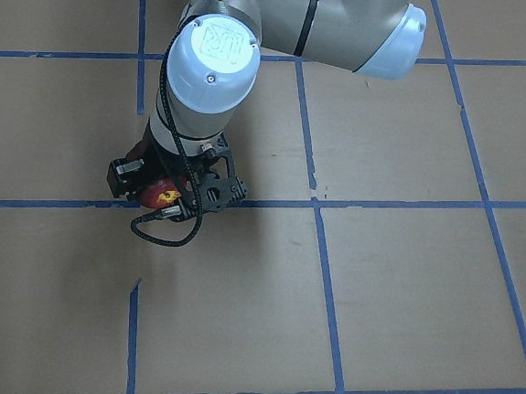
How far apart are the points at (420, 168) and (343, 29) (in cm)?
39.1
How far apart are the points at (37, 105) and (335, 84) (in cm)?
44.1
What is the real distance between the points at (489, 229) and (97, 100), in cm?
57.3
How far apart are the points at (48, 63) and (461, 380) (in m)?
0.693
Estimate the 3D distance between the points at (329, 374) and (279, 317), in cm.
8.6
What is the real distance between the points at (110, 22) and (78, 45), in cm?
6.4
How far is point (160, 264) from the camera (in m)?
0.811
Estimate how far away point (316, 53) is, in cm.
61.0
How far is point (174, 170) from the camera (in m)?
0.654
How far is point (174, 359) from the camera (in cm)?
75.8
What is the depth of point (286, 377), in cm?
75.2
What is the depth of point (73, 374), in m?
0.742
